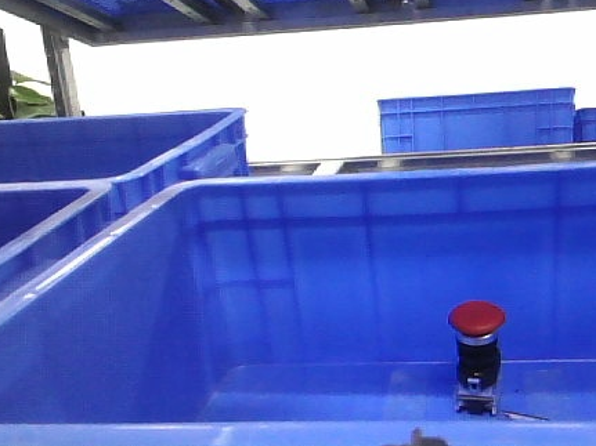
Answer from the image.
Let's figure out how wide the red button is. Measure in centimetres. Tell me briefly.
Just about 3.9 cm.
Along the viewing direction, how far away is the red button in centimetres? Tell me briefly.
About 46.7 cm from the camera.
